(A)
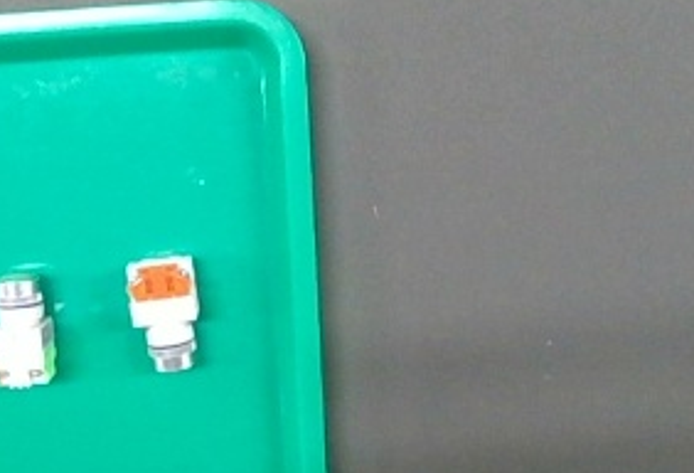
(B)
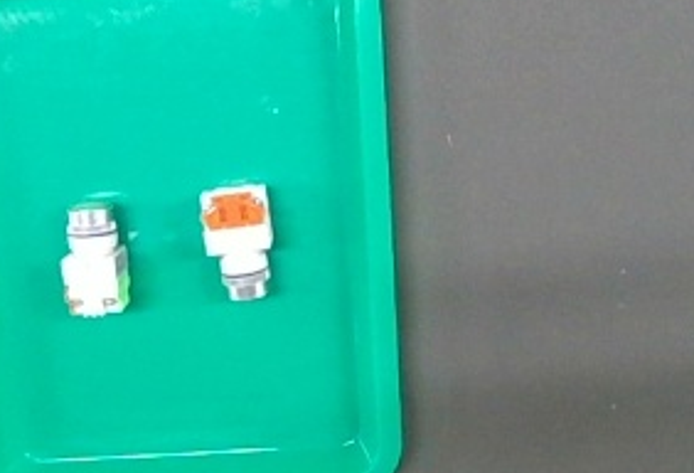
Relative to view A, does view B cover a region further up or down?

down

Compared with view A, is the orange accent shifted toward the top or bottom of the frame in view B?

top

